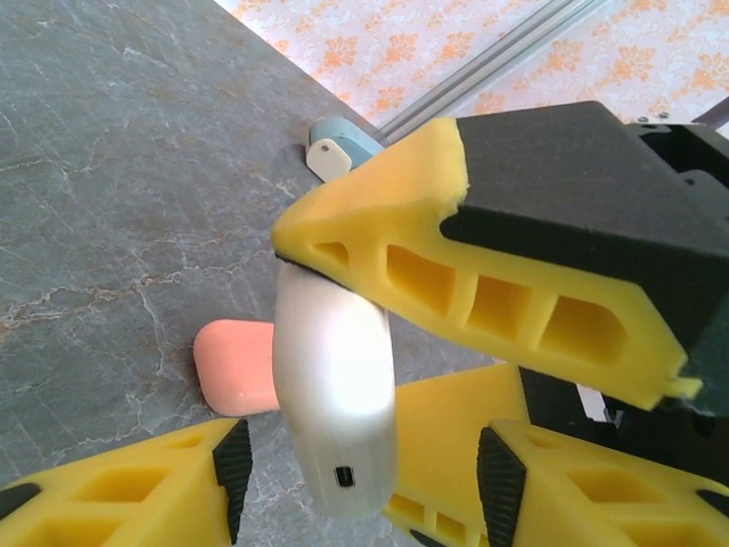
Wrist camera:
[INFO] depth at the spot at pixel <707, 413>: 60 mm
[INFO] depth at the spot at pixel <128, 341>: 182 mm
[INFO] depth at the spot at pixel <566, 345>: 65 mm
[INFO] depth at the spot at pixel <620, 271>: 53 mm
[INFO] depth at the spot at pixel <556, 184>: 63 mm
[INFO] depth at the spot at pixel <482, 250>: 61 mm
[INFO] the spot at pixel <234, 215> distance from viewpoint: 284 mm
